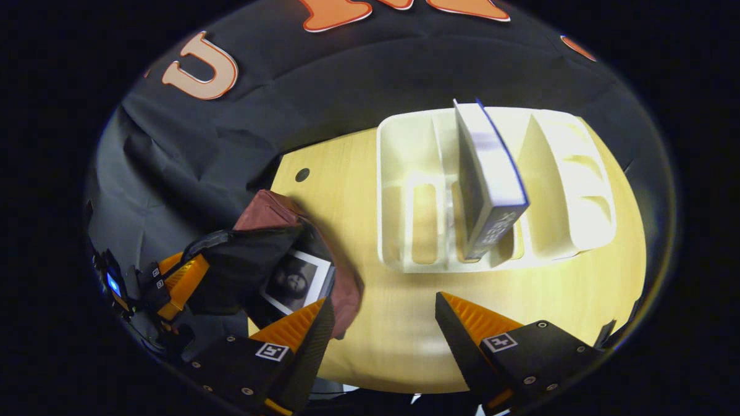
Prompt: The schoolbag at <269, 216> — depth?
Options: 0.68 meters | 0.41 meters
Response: 0.41 meters

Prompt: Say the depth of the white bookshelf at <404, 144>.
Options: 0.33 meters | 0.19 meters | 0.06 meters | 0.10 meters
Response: 0.33 meters

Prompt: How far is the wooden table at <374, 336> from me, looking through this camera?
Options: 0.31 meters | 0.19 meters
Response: 0.31 meters

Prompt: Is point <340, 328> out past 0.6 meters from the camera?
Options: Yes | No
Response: No

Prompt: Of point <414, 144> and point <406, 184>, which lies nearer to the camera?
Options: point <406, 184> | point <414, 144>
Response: point <414, 144>

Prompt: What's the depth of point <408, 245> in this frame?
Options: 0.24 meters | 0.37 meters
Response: 0.37 meters

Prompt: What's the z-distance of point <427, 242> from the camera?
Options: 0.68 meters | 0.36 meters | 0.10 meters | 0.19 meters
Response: 0.36 meters

